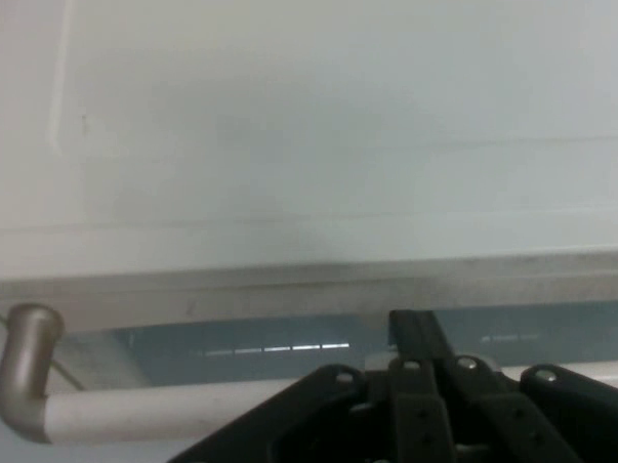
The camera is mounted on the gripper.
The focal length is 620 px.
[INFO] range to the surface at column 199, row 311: 27.3cm
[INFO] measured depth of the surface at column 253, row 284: 25.6cm
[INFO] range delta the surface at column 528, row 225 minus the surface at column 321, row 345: -25.8cm
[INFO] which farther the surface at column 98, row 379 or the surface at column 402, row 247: the surface at column 98, row 379
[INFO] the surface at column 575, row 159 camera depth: 27.8cm
